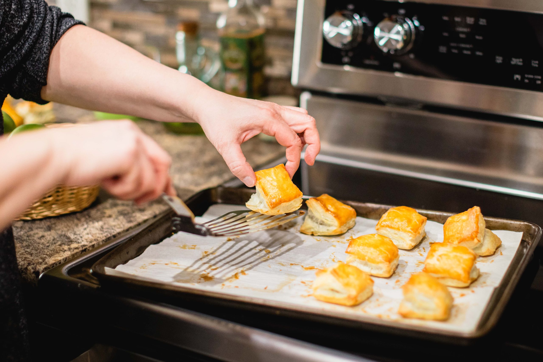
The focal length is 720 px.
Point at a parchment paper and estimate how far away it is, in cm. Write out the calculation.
Location: (298, 266)
Endpoints: (109, 269), (497, 282)
Apparent span = sqrt((497 - 109)^2 + (282 - 269)^2) = 388 px
Real span ≈ 39.1 cm
Depth = focal length * real span / apparent span = 720 * 39.1 / 388 = 72.6 cm
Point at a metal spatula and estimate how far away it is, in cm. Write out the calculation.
Location: (225, 220)
Endpoints: (174, 218), (303, 214)
Apparent span = sqrt((303 - 174)^2 + (218 - 214)^2) = 129 px
Real span ≈ 13.3 cm
Depth = focal length * real span / apparent span = 720 * 13.3 / 129 = 74.2 cm
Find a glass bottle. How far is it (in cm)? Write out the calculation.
Location: (195, 53)
Endpoints: (179, 23), (209, 80)
Apparent span = sqrt((209 - 179)^2 + (80 - 23)^2) = 64 px
Real span ≈ 10.4 cm
Depth = focal length * real span / apparent span = 720 * 10.4 / 64 = 117.0 cm
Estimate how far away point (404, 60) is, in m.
0.88
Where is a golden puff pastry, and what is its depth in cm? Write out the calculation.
Location: (342, 285)
Endpoints: (312, 284), (372, 286)
Apparent span = sqrt((372 - 312)^2 + (286 - 284)^2) = 60 px
Real span ≈ 5.4 cm
Depth = focal length * real span / apparent span = 720 * 5.4 / 60 = 64.8 cm
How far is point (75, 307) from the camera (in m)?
0.69
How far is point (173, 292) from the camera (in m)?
0.65
